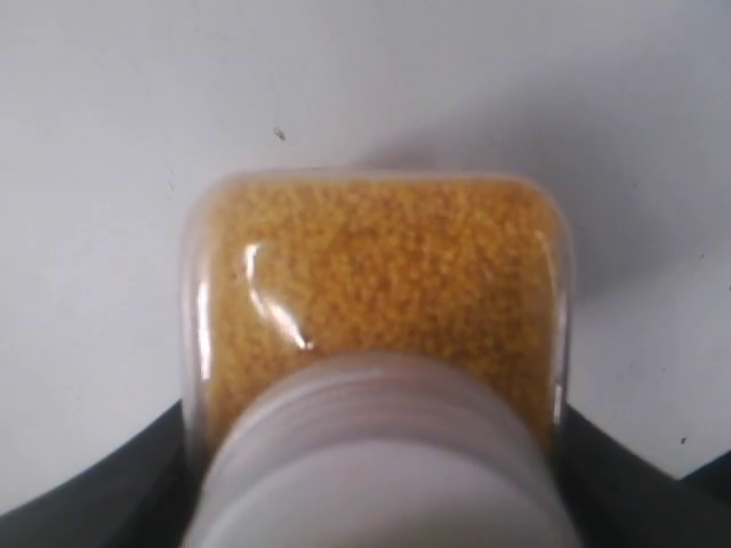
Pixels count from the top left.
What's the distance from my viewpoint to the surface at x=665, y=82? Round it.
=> roughly 24 cm
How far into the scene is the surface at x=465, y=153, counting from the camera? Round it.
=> roughly 23 cm
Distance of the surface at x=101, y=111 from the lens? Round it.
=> roughly 20 cm
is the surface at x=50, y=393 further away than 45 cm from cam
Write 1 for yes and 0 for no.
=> 0
